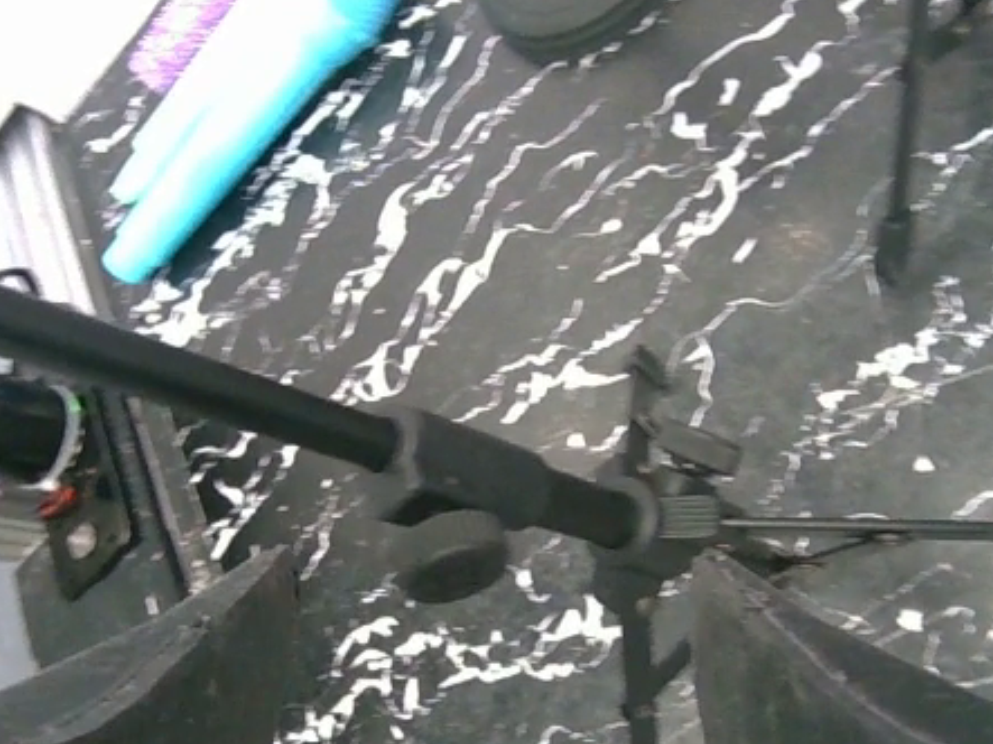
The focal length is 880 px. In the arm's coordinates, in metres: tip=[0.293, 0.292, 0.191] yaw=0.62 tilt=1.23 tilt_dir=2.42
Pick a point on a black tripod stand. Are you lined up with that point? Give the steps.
Black tripod stand: at (460, 489)
Spot straight below the gripper: (777, 646)
Gap right in the image ≈ -0.012 m
Gap up in the image ≈ 0.018 m
Image right, in the arm's axes = (cos(yaw), sin(yaw)) = (cos(0.62), sin(0.62)) = (0.814, 0.581)
Image up, in the arm's axes = (-sin(yaw), cos(yaw)) = (-0.581, 0.814)
Move = gap right * image right + gap up * image up = -0.012 * (0.814, 0.581) + 0.018 * (-0.581, 0.814) = (-0.020, 0.008) m
Target = tip + move = (0.293, 0.292) + (-0.020, 0.008) = (0.273, 0.300) m
Length of the move = sqrt((-0.020)^2 + 0.008^2) = 0.022 m
Lined up (within 0.02 m)? 0.022 >= 0.02, so no
